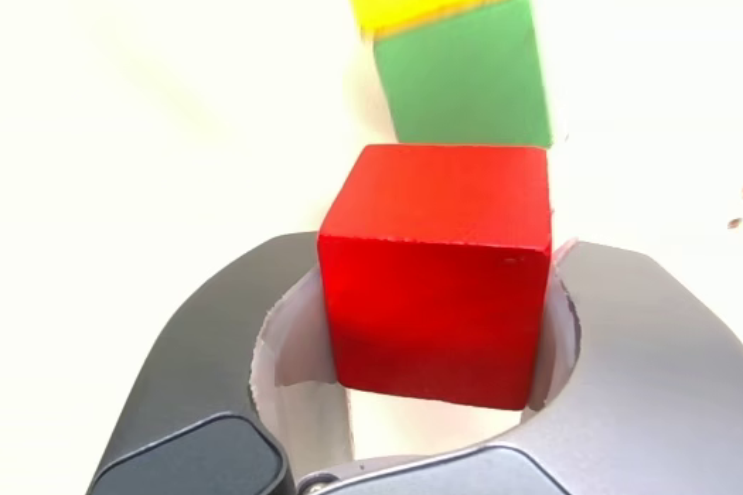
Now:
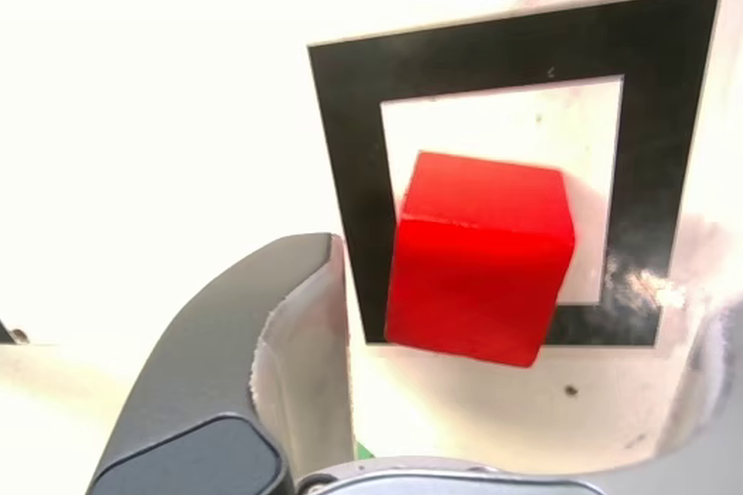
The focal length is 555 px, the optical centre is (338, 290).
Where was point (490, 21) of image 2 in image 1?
out of view
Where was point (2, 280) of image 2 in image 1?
out of view
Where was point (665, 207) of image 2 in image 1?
out of view
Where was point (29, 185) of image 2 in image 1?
out of view
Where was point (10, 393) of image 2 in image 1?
out of view
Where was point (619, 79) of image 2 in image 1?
out of view
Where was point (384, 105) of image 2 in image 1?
out of view
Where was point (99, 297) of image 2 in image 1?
out of view
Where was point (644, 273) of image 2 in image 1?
out of view
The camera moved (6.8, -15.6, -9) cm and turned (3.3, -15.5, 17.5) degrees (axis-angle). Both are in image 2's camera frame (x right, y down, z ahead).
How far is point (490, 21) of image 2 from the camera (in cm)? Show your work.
Same point in image 1: out of view, so can't triangulate
Depth ≈ 13.6 cm
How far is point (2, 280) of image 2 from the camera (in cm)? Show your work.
Same point in image 1: out of view, so can't triangulate
Depth ≈ 23.5 cm
